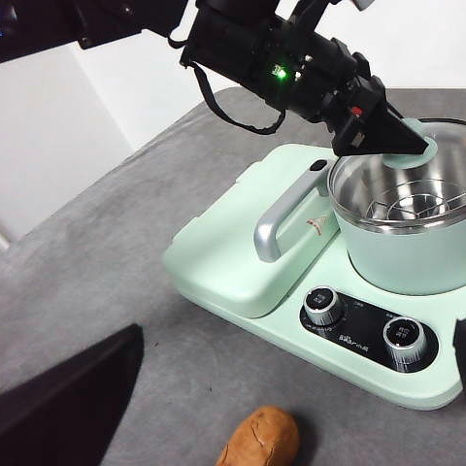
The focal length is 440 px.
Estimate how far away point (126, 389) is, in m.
0.11
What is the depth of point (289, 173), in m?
0.56
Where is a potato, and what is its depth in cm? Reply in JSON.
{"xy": [260, 440], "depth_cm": 35.6}
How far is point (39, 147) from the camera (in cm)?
127.5
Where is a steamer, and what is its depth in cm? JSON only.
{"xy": [421, 248], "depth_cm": 36.4}
